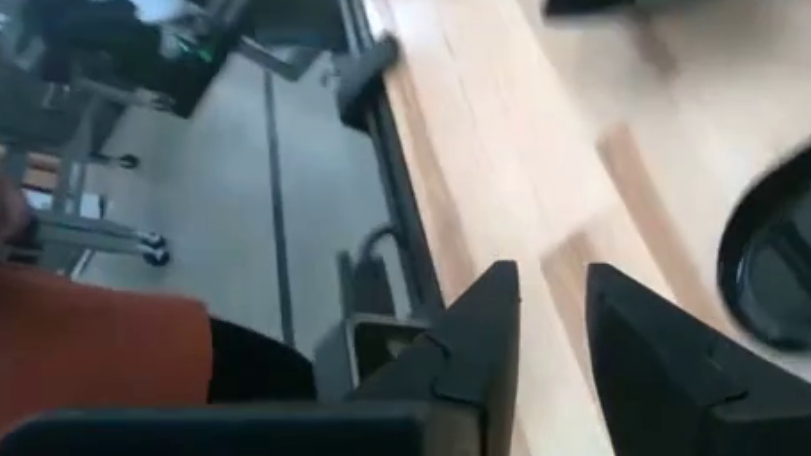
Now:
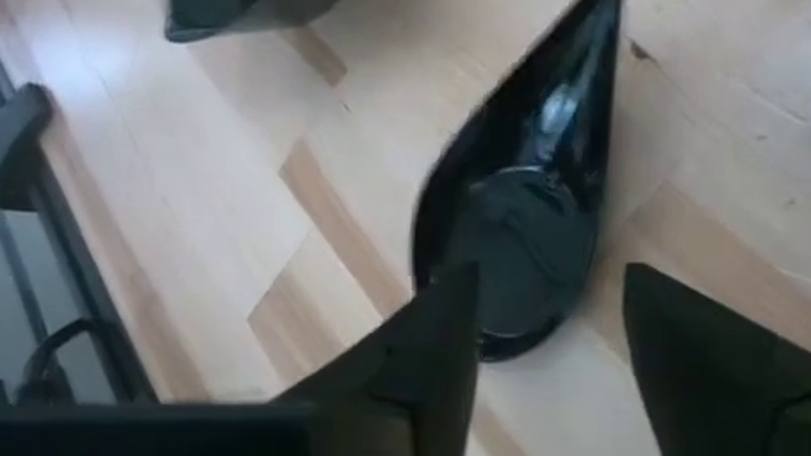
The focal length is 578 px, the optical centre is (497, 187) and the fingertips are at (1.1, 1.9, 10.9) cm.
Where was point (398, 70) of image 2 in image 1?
[735, 78]
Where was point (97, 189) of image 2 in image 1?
[425, 129]
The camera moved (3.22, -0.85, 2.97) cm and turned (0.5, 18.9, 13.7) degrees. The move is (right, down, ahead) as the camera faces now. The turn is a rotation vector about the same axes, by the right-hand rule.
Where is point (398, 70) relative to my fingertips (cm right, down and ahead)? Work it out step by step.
In image 1: (735, 78)
Lens distortion: small
Without the rotation = (735, 78) rotated by (-0.5, -18.9, -13.7) degrees = (505, 63)
Disparity in x = 505 - 398 = 107 px
Pixels from centre = 505 - 497 = 8 px
Depth = (focal length * move right - pixels from centre * move ahead) / disparity = (578 * 3.22 - 8 * 2.97) / 107 = (1861.16 - 23.76) / 107 = 1837.4 / 107 = 17.2 cm
Right of the camera = (x - centre x) * depth / focal length = (398 - 497) * 17.2 / 578 = -2.9 cm
Down from the camera = (y - centre y) * depth / focal length = (70 - 187) * 17.2 / 578 = -3.5 cm
From the fingertips = (right, down, depth) - fingertips = (-2.9, -3.5, 17.2) - (1.1, 1.9, 10.9) = (-4.0, -5.4, 6.3) cm
Between the fingers? no
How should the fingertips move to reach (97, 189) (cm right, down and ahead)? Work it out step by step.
In image 1: (425, 129)
Lens distortion: small
Without the rotation = (425, 129) rotated by (-0.5, -18.9, -13.7) degrees = (204, 173)
Disparity in x = 204 - 97 = 107 px
Pixels from centre = 204 - 497 = -293 px
Depth = (focal length * move right - pixels from centre * move ahead) / disparity = (578 * 3.22 - (-293) * 2.97) / 107 = (1861.16 - (-870.21)) / 107 = 2731.37 / 107 = 25.5 cm
Right of the camera ≈ -17.8 cm
Down from the camera ≈ 0.1 cm
From the fingertips = (right, down, depth) - fingertips = (-17.8, 0.1, 25.5) - (1.1, 1.9, 10.9) = (-18.9, -1.8, 14.6) cm
Between the fingers? no
